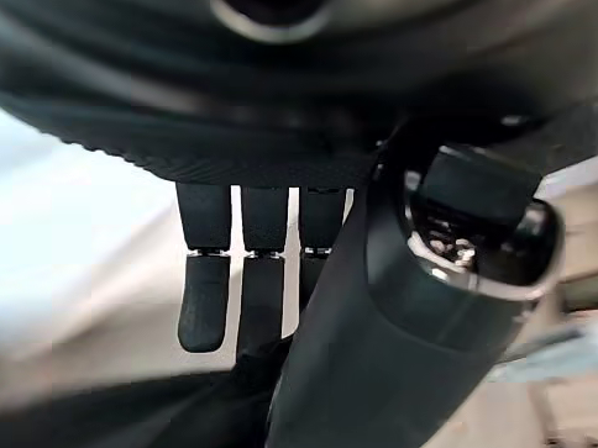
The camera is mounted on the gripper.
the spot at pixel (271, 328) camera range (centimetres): 15.7
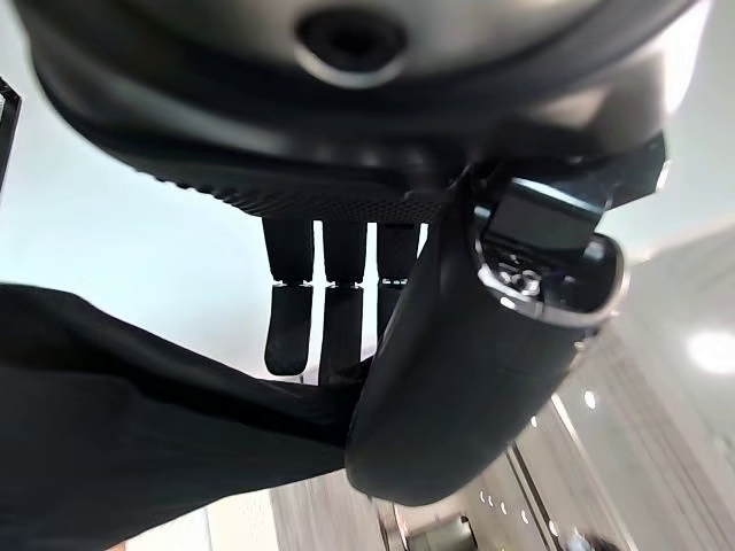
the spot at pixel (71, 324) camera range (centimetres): 9.0
